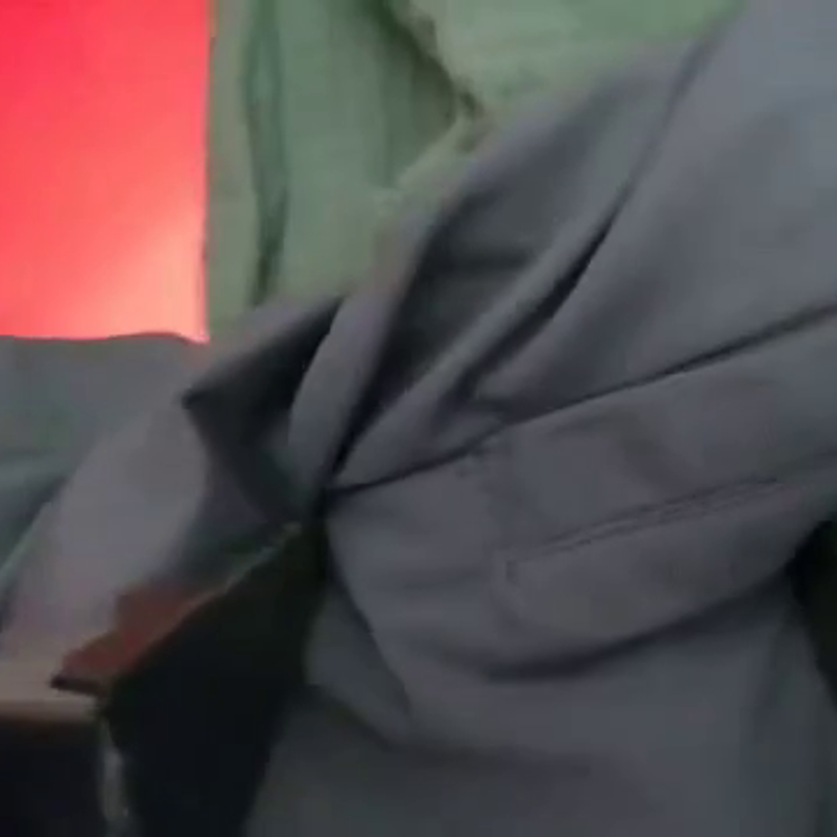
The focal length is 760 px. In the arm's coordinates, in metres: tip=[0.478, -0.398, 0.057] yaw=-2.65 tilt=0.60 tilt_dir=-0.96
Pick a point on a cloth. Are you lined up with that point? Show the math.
Cloth: pixel (631, 287)
Where the gripper would land if it went straight down: (553, 549)
Error right in the picture ≈ 0.010 m
Error up in the picture ≈ 0.031 m
Picture right, in the arm's axes = (cos(yaw), sin(yaw)) = (cos(-2.65), sin(-2.65)) = (-0.882, -0.472)
Picture up, in the arm's axes = (-sin(yaw), cos(yaw)) = (0.472, -0.882)
Move = error right × picture right + error up × picture up = 0.010 × (-0.882, -0.472) + 0.031 × (0.472, -0.882) = (0.006, -0.032) m
New position = tip + move = (0.478, -0.398) + (0.006, -0.032) = (0.484, -0.430) m
Distance to move = √(0.006² + (-0.032)²) = 0.033 m
Lined up (within 0.02 m)? 0.033 ≥ 0.02, so no
